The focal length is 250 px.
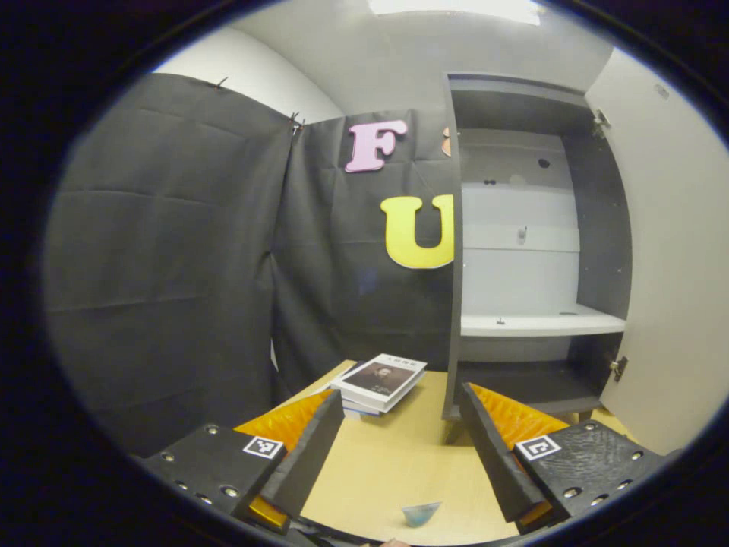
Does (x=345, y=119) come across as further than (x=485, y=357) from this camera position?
Yes

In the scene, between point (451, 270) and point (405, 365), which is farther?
point (451, 270)

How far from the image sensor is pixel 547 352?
55.8cm

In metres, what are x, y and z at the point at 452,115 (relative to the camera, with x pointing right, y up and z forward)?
(0.162, 0.373, 0.366)

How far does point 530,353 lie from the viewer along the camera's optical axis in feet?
1.90

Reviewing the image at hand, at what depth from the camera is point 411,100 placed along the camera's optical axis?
214.3cm

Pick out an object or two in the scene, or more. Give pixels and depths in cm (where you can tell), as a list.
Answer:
- white-and-blue tube (421, 513)
- dark cabinet (531, 251): 59.2 cm
- wooden table (388, 470)

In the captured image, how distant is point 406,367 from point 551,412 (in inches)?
18.73

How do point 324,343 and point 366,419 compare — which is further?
point 324,343

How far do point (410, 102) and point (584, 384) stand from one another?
3.28 meters

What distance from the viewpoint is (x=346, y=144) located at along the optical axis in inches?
43.35

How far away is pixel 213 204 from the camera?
0.82 meters

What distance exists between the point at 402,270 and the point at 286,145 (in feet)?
3.49

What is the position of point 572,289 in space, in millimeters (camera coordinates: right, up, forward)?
(641, -55, 536)

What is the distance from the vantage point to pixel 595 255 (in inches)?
16.53

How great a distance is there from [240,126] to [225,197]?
452 mm

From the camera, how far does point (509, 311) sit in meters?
0.62

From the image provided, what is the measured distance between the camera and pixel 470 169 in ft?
2.18
